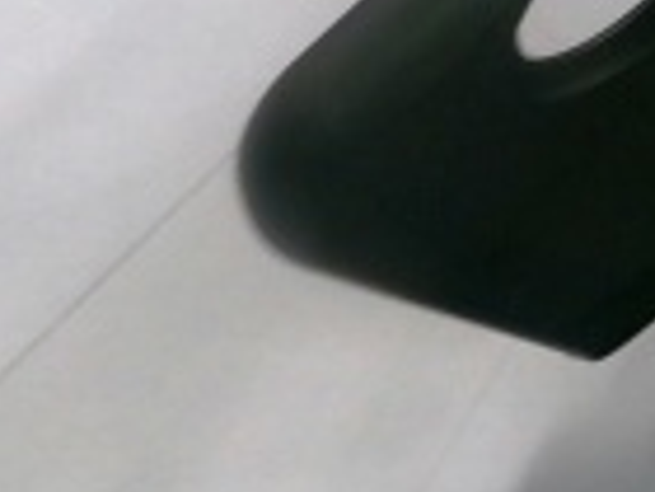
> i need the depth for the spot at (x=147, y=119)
Approximately 28.4 centimetres
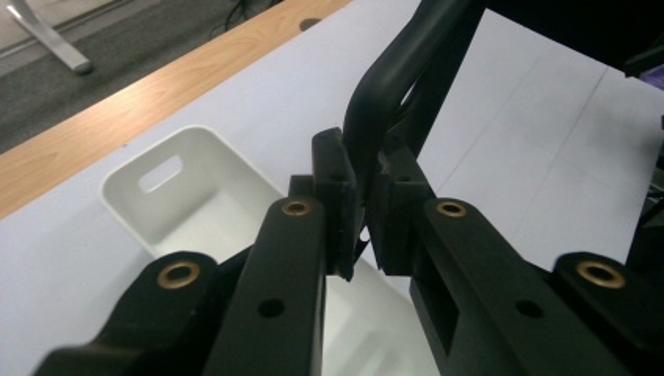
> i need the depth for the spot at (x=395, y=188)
Approximately 8.6 centimetres
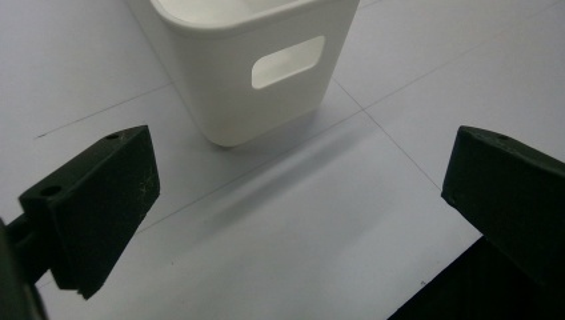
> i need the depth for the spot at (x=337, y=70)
Approximately 22.9 centimetres
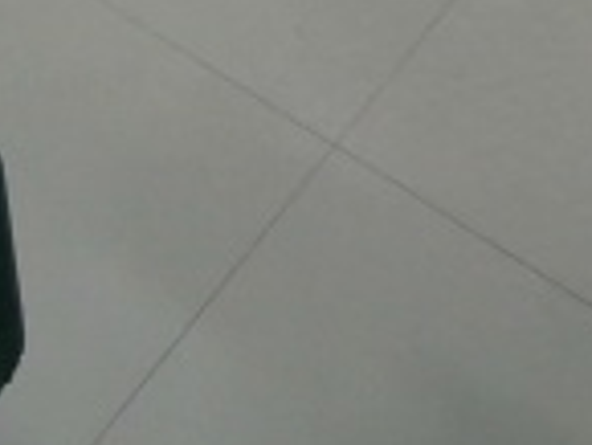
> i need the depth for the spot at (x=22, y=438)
Approximately 18.3 centimetres
